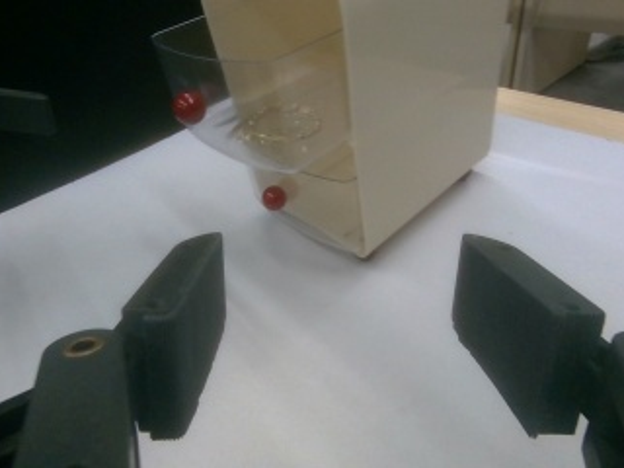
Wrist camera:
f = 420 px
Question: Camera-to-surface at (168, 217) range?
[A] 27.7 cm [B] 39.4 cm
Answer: [B] 39.4 cm

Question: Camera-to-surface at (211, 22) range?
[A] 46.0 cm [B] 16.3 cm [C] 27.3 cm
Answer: [C] 27.3 cm

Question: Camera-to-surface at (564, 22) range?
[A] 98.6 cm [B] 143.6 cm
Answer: [B] 143.6 cm

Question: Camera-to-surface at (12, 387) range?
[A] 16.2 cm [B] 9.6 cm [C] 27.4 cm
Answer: [C] 27.4 cm

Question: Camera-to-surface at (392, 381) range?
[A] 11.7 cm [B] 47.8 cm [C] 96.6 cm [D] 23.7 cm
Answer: [D] 23.7 cm

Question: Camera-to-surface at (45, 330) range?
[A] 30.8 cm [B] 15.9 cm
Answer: [A] 30.8 cm

